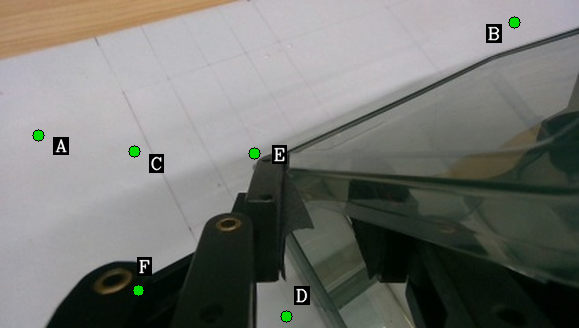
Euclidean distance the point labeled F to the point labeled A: 18 centimetres
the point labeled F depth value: 6 centimetres
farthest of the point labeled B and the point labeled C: the point labeled B
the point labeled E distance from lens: 20 centimetres
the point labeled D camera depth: 17 centimetres
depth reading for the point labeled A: 18 centimetres
